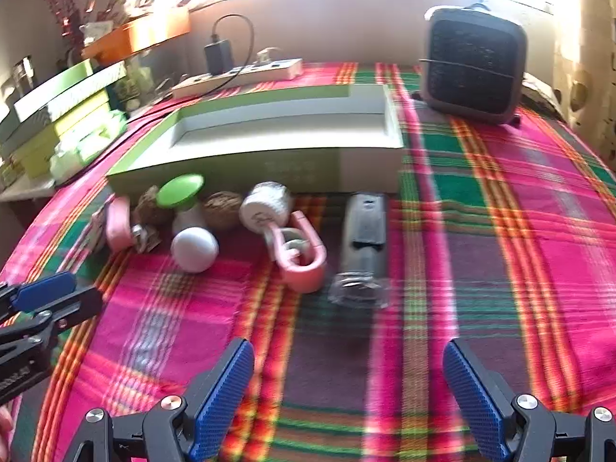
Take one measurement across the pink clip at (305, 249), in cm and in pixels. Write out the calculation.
True size: about 2.4 cm
Endpoints: (278, 264), (321, 241)
Size in pixels = sqrt((321 - 278)^2 + (264 - 241)^2) = 49 px
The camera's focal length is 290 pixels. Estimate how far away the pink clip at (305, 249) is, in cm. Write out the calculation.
Distance from the camera = focal length * true size / size in pixels = 290 * 2.4 / 49 = 14.2 cm
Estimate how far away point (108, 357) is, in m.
0.118
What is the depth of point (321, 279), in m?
0.141
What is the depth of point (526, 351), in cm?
11.7
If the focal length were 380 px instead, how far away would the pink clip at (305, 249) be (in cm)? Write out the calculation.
Distance from the camera = focal length * true size / size in pixels = 380 * 2.4 / 49 = 18.6 cm
